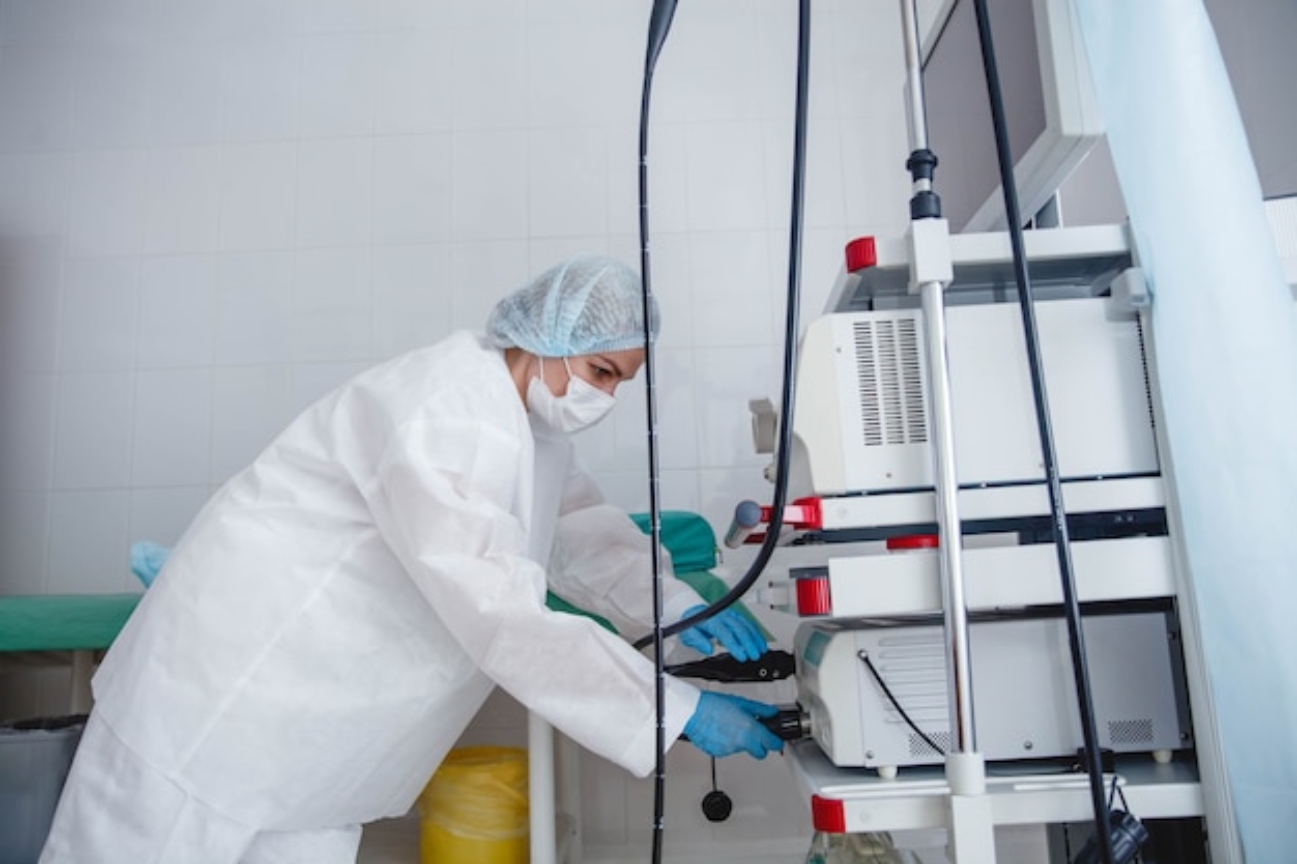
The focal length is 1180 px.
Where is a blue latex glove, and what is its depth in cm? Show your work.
Location: (732, 726)
Opposite edges: (690, 717), (782, 740)
Apparent size = sqrt((782 - 690)^2 + (740 - 717)^2) = 95 px
True size: about 12.1 cm
Depth = focal length * true size / apparent size = 1180 * 12.1 / 95 = 150.3 cm
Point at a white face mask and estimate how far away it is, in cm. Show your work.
Location: (568, 405)
Opposite edges: (527, 396), (612, 409)
Apparent size = sqrt((612 - 527)^2 + (409 - 396)^2) = 86 px
True size: about 12.6 cm
Depth = focal length * true size / apparent size = 1180 * 12.6 / 86 = 172.9 cm
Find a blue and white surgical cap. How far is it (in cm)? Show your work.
Location: (574, 309)
Opposite edges: (487, 324), (651, 299)
Apparent size = sqrt((651 - 487)^2 + (324 - 299)^2) = 166 px
True size: about 24.2 cm
Depth = focal length * true size / apparent size = 1180 * 24.2 / 166 = 172.0 cm
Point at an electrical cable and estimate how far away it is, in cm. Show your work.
Location: (896, 701)
Opposite edges: (858, 651), (939, 755)
Apparent size = sqrt((939 - 858)^2 + (755 - 651)^2) = 132 px
True size: about 15.3 cm
Depth = focal length * true size / apparent size = 1180 * 15.3 / 132 = 136.8 cm
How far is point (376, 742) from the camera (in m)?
1.578
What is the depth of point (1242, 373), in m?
1.275
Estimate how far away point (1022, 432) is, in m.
1.345
